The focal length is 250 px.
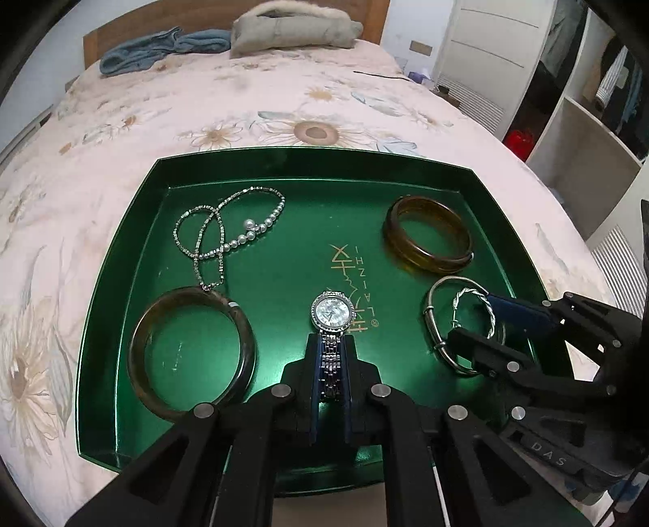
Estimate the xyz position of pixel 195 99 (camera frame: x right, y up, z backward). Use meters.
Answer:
(-0.253, 0.333, -0.330)

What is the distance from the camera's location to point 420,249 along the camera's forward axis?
16.1 cm

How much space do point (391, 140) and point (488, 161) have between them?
19.1 cm

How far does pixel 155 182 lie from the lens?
0.518 ft

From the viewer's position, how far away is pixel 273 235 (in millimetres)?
167

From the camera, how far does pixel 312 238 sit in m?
0.171

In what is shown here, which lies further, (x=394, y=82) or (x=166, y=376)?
(x=394, y=82)

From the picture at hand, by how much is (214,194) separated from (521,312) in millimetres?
243

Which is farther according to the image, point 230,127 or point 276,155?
point 230,127

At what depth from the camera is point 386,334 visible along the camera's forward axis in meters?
0.140

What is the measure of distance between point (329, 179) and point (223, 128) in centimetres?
17.0

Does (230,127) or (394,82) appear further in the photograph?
(394,82)

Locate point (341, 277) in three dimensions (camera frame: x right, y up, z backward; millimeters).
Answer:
(7, -1, -156)

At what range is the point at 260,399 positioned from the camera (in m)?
0.069

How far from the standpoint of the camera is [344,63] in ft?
2.253

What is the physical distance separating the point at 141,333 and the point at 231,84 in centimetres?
54.2

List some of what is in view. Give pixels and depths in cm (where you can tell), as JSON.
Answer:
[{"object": "plain silver bangle", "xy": [433, 326]}, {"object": "green tray", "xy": [122, 251], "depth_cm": 11.9}, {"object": "pearl necklace", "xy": [227, 231]}, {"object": "silver watch", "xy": [333, 312], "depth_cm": 13.3}]

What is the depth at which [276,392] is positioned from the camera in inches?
2.90
